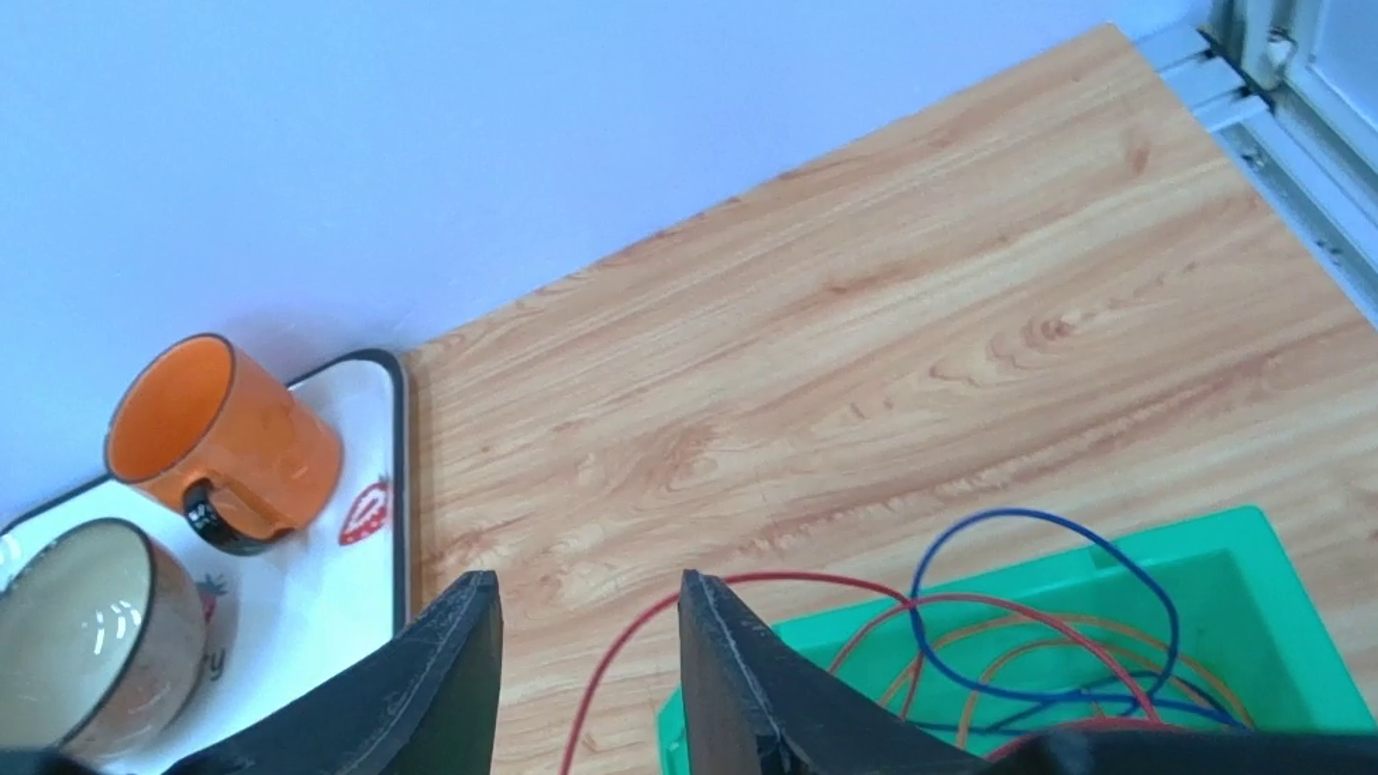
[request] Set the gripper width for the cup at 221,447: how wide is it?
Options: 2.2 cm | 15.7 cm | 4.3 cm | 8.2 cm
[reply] 8.2 cm
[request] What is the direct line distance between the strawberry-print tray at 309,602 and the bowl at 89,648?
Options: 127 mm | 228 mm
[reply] 127 mm
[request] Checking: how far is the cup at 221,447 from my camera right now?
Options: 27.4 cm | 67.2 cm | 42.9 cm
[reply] 42.9 cm
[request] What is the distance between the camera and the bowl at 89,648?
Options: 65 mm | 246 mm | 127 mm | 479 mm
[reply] 479 mm
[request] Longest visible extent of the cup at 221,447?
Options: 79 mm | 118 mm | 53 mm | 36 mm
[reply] 118 mm
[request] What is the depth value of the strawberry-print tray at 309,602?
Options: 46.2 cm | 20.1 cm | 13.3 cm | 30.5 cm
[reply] 46.2 cm
